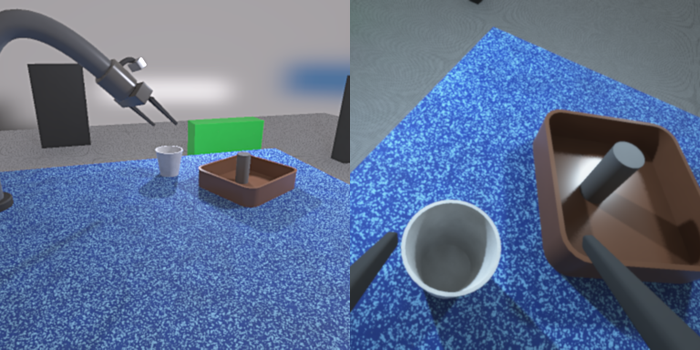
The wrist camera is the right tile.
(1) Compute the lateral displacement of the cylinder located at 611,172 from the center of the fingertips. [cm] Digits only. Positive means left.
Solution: -13.8
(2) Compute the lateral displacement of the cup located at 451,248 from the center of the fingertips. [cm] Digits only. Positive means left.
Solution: +4.2
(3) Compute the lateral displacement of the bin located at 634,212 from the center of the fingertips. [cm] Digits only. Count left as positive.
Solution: -19.1
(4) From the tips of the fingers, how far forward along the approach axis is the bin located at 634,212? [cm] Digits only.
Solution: 21.7
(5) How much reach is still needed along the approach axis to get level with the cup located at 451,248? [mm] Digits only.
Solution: 136
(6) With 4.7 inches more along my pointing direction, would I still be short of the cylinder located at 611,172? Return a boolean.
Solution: True
